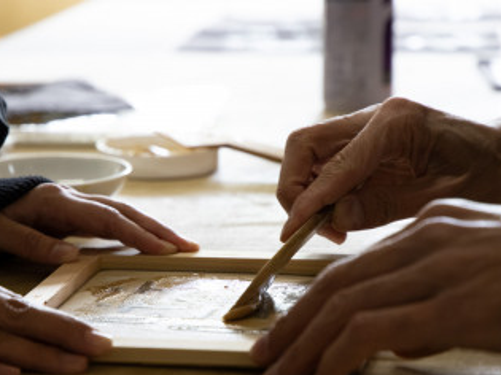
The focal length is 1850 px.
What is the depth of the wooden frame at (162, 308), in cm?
140.7
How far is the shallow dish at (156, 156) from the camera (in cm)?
177.9
